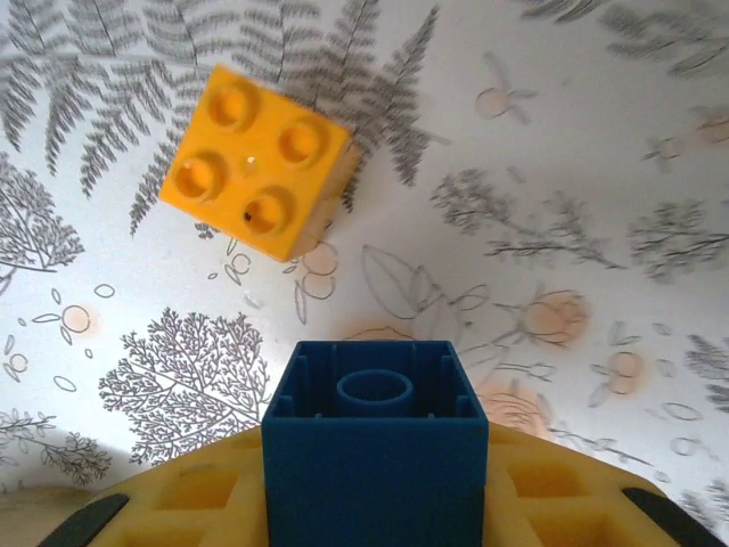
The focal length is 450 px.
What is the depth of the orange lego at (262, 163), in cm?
9.3
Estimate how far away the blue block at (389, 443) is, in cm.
7.5
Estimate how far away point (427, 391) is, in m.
0.10
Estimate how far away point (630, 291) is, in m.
0.13
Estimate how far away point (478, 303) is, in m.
0.13
